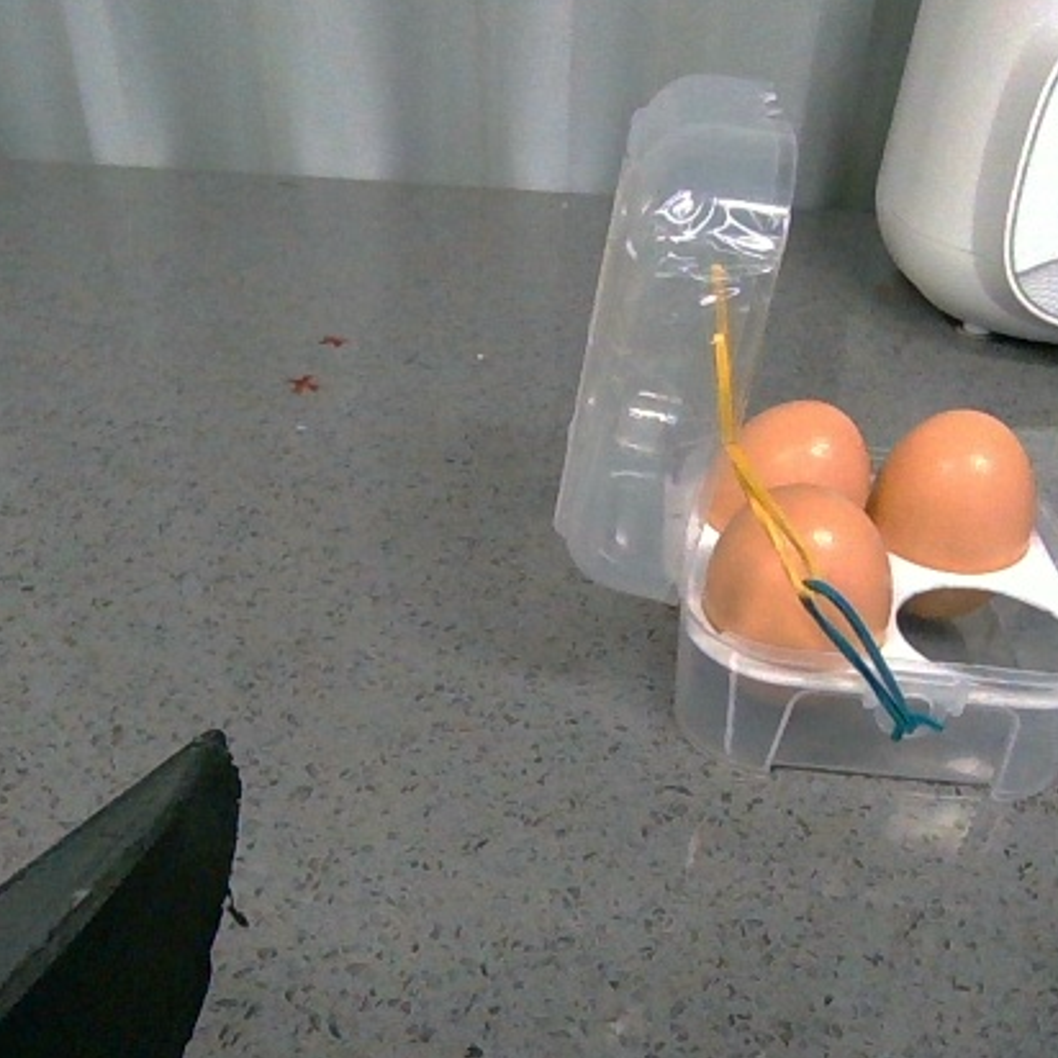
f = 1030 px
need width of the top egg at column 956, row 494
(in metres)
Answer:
0.039 meters
